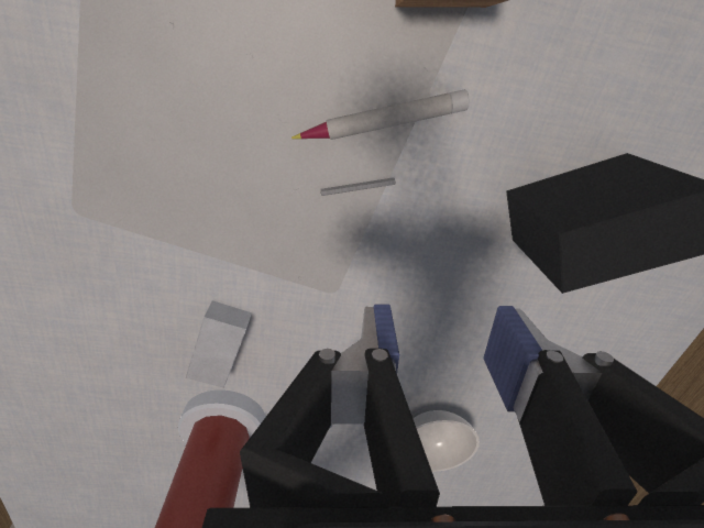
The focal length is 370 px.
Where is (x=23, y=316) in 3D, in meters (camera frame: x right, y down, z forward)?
(-0.300, 0.048, 0.341)

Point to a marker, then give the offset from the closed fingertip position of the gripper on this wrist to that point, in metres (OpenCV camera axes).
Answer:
(389,116), offset (-0.006, -0.126, 0.115)

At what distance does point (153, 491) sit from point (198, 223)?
15.56 inches

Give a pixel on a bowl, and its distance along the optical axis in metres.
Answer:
(446, 439), 0.440 metres

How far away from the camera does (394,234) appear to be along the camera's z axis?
1.027ft

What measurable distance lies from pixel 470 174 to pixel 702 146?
0.177 metres

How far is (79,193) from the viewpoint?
0.286 meters

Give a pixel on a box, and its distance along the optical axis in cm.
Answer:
(608,220), 22.2 cm

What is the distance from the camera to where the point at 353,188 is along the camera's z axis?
287 millimetres

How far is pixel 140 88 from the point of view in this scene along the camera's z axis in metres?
0.252

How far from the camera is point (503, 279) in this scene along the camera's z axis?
33.9 cm

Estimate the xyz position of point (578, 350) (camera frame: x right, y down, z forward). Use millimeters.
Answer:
(234, 89, 386)

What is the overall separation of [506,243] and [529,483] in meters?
0.378

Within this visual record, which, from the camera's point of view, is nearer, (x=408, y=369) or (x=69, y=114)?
(x=69, y=114)

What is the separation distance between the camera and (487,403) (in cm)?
42.1

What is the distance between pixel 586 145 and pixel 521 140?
0.051 m

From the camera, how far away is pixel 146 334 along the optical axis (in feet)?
1.169

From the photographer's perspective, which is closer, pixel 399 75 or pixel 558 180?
pixel 399 75

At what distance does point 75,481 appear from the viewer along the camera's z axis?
0.466m

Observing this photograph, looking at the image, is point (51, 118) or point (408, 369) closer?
point (51, 118)
